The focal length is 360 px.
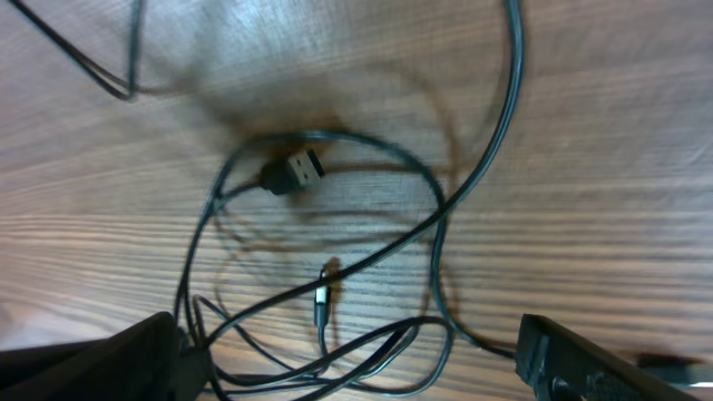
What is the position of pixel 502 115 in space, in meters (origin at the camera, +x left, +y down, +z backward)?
(-0.048, -0.027, -0.114)

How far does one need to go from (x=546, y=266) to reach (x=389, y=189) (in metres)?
0.067

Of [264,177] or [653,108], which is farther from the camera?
[264,177]

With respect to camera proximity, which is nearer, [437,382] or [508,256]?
[508,256]

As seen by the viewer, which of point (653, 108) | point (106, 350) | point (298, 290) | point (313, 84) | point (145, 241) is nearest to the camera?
point (106, 350)

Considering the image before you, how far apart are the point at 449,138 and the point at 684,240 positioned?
0.082m

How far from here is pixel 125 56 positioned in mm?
157

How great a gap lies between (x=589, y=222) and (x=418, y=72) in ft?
0.256

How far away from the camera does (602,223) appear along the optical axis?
0.122 meters

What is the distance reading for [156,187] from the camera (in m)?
0.197

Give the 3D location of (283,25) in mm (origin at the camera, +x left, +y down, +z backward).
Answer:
(24, -61, -125)

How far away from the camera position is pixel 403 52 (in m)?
0.116

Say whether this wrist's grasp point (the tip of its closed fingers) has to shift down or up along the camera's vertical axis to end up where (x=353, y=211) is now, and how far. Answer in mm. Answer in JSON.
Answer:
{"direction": "up", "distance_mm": 30}

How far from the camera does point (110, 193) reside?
216 mm

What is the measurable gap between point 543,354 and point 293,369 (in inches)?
7.91

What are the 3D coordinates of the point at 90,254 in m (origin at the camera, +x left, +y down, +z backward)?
(0.196, 0.041, -0.267)

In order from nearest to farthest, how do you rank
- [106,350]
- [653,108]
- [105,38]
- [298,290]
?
[106,350], [653,108], [105,38], [298,290]

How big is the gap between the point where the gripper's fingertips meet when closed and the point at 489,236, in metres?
0.073

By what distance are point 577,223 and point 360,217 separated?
3.23 inches

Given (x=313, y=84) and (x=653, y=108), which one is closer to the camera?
(x=653, y=108)

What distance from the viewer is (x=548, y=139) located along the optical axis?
114 mm

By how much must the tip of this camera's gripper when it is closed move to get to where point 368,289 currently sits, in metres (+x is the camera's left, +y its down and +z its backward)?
(-0.008, 0.010, -0.085)

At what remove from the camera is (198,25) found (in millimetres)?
137

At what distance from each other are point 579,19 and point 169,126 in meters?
0.165

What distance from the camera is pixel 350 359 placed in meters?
0.219

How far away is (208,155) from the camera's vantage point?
0.170 m

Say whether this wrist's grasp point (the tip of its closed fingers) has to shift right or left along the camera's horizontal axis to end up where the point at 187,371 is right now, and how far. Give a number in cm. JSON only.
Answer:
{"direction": "left", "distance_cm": 6.2}
